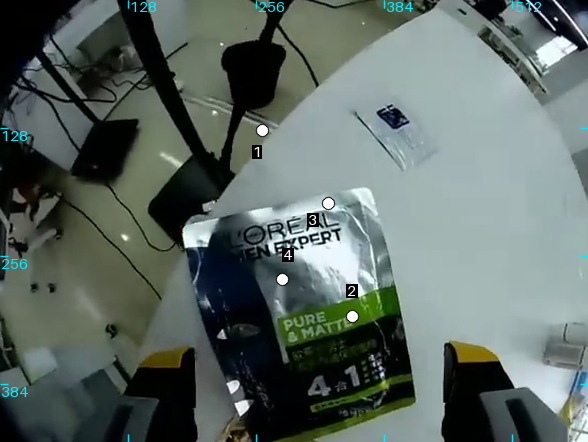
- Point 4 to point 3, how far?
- Approx. 2 inches.
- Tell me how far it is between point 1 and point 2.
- Approx. 41 inches.
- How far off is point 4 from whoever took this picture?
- Approx. 5 inches.
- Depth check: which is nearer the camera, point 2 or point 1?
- Point 2.
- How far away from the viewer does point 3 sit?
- Approx. 5 inches.
